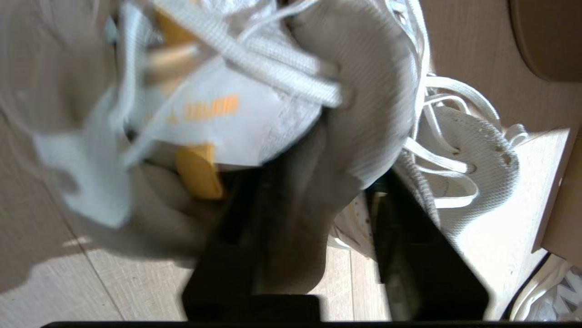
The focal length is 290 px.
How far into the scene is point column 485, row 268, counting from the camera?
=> 46 centimeters
